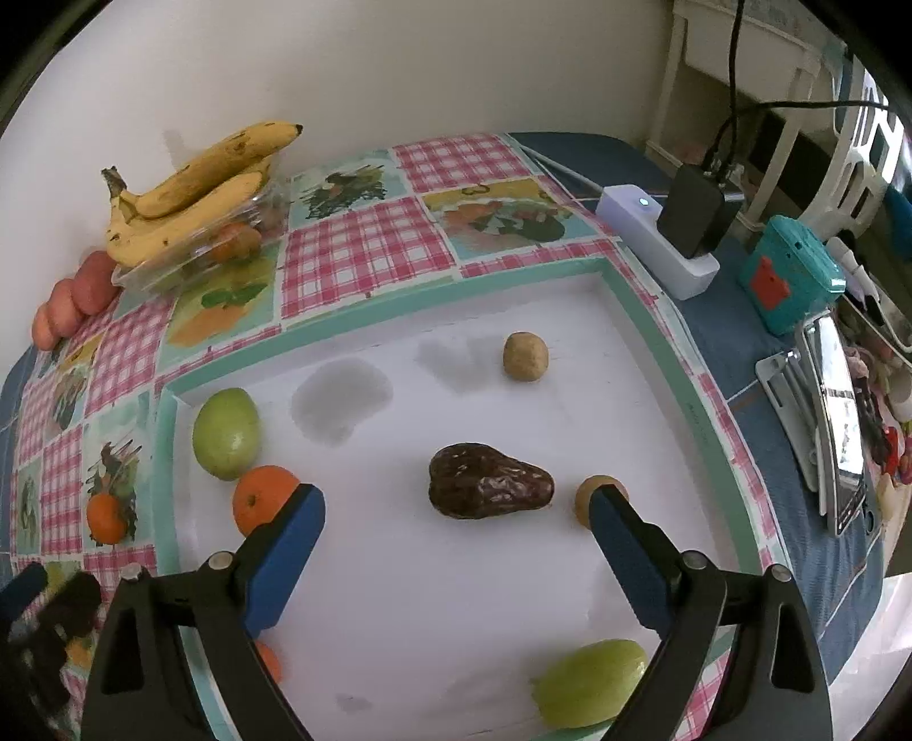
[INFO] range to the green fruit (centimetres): 14.3
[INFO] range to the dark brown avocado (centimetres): 13.7
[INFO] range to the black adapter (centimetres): 20.1
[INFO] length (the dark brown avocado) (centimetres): 5.4
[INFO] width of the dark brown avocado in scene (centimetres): 3.0
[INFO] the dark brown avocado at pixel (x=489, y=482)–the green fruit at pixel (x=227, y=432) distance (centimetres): 12.5
